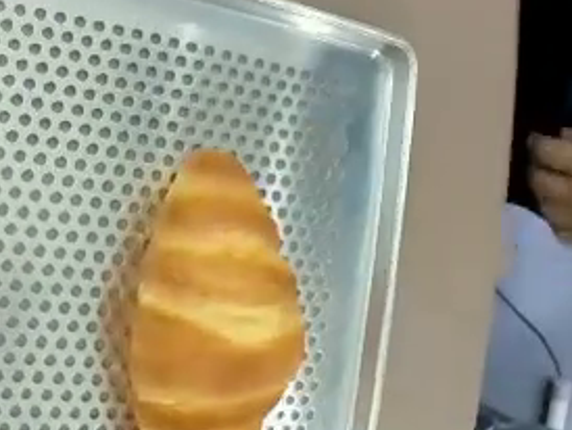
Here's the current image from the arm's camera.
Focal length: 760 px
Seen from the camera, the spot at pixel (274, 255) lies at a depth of 28.7 centimeters.
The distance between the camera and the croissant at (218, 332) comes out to 26.4 centimeters.
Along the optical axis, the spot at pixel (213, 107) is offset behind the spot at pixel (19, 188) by 4.3 centimeters.
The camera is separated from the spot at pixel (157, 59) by 30.1 centimeters.
